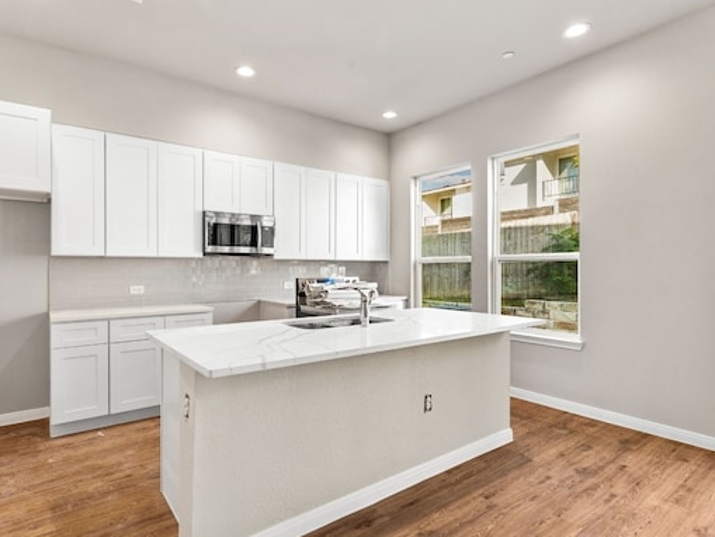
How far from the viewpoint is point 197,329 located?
2228 mm

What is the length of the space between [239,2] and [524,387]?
4001 mm

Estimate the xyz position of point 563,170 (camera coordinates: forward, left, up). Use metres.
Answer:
(4.01, -1.86, 0.88)

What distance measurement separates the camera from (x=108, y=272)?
11.8 feet

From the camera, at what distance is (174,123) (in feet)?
12.6

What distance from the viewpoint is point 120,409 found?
3.16m

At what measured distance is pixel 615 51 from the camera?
11.6ft

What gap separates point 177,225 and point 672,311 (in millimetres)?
4029

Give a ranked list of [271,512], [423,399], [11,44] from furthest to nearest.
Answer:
[11,44]
[423,399]
[271,512]

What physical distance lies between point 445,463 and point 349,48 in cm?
316

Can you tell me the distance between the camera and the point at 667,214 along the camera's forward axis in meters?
3.27

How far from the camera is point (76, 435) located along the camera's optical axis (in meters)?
2.98

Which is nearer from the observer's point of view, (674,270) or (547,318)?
(674,270)

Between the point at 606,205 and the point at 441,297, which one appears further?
the point at 441,297

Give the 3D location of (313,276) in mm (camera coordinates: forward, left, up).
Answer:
(4996, 535, -95)

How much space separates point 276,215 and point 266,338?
259 centimetres

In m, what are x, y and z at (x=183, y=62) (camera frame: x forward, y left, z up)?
(3.59, 1.53, 1.79)

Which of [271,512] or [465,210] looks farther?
[465,210]

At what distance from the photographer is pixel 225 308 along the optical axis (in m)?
4.26

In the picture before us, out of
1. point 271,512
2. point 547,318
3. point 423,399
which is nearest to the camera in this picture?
point 271,512

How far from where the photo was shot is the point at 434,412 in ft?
8.50

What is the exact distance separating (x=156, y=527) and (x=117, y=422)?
1601 mm

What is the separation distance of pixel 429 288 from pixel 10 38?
4640 millimetres
